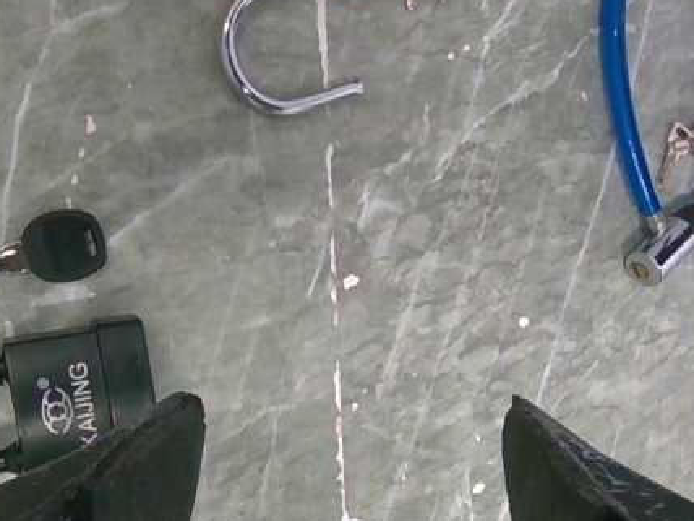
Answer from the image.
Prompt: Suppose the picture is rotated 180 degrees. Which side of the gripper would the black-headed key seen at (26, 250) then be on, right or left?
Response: Right

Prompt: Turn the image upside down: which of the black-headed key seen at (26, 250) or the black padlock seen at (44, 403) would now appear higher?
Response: The black padlock

